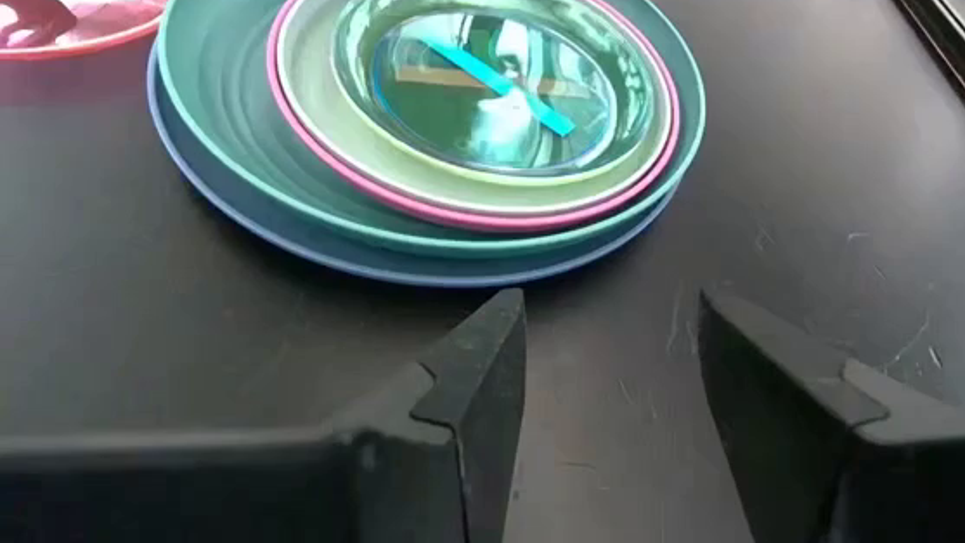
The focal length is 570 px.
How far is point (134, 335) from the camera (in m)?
0.19
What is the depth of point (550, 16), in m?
0.30
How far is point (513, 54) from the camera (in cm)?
28.2
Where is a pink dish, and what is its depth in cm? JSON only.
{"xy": [456, 219], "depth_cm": 20.6}
